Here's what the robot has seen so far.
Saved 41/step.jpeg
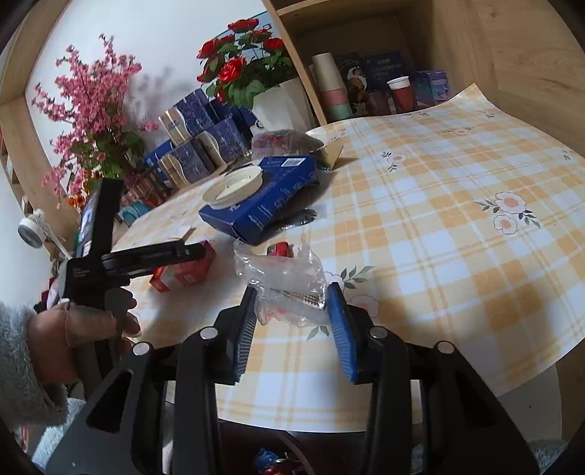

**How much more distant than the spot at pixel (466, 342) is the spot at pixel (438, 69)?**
35.5 cm

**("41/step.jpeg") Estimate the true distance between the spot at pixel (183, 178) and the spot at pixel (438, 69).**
102.9 cm

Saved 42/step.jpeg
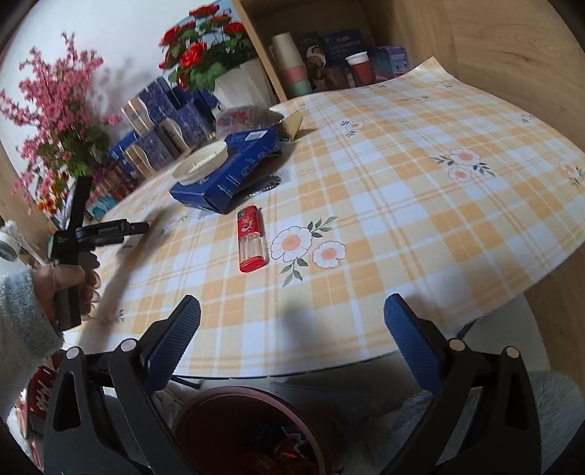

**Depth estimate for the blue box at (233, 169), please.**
26.6 cm

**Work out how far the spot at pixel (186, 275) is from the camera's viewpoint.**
22.8 cm

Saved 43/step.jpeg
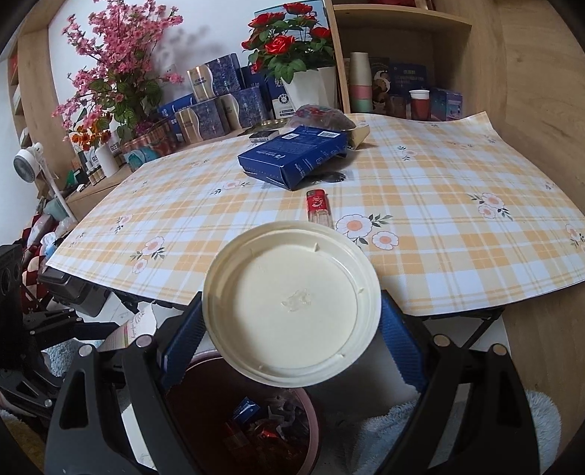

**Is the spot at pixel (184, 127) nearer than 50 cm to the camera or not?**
no

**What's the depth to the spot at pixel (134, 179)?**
59.8 cm

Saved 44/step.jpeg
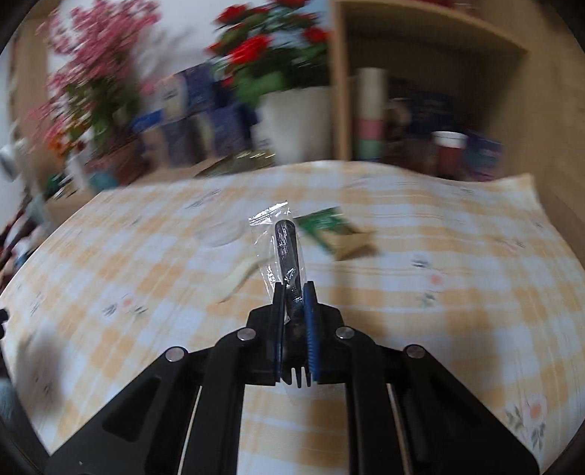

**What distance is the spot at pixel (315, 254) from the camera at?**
24.2 cm

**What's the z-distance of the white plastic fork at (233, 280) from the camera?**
22.2 cm

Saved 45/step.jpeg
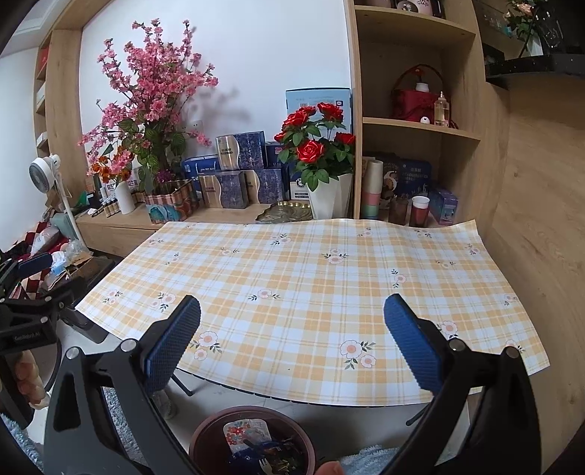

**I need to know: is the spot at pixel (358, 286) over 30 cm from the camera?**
yes

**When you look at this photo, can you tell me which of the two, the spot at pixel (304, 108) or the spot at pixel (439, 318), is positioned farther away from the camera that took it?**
the spot at pixel (304, 108)

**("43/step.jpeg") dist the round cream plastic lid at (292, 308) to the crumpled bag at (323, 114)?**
36.0 cm

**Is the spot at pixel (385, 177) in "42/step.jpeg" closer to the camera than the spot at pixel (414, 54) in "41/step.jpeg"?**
yes

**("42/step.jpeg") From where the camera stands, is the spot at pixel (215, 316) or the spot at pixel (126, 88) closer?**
the spot at pixel (215, 316)

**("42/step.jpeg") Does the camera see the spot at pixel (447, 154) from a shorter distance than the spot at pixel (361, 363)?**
no

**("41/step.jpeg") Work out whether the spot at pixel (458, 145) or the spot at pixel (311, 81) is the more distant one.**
the spot at pixel (311, 81)

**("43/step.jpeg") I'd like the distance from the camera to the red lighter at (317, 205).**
26.4 cm

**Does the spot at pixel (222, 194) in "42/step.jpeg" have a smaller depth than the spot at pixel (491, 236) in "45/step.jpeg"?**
yes

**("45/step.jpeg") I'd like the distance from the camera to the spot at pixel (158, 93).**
74.7 cm

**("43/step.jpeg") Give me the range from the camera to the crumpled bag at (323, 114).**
36.3 cm

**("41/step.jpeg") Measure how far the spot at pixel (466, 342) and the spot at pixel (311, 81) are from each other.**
57.8 cm

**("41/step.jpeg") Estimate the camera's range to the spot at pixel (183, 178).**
86.5 cm

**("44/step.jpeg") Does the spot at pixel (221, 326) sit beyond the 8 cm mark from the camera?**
yes

